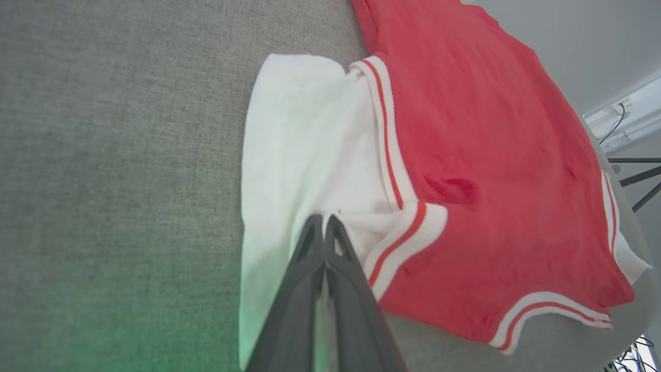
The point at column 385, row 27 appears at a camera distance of 16.1 centimeters.
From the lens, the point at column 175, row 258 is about 8.4 centimeters away.
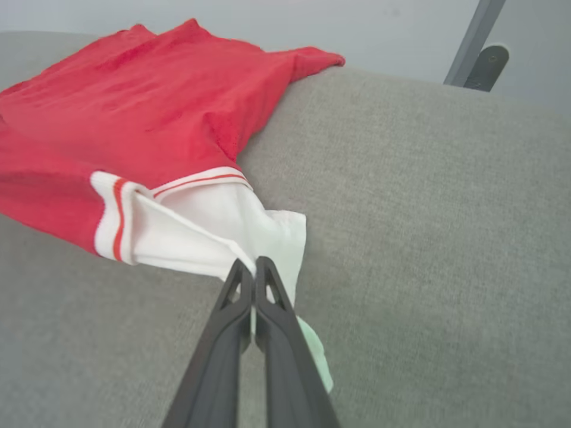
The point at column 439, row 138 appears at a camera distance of 26.8 centimeters.
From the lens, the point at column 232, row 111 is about 25.2 centimeters away.
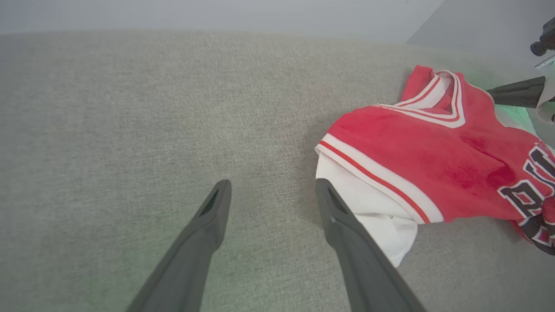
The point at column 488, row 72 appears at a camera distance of 39.0 centimeters.
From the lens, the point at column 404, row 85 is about 28.7 centimeters away.
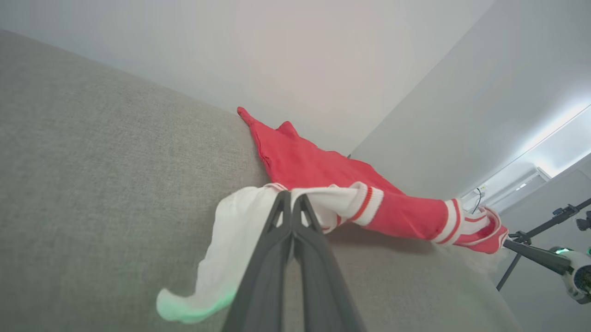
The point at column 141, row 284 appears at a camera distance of 14.1 centimeters.
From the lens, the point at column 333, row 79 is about 58.4 centimeters away.
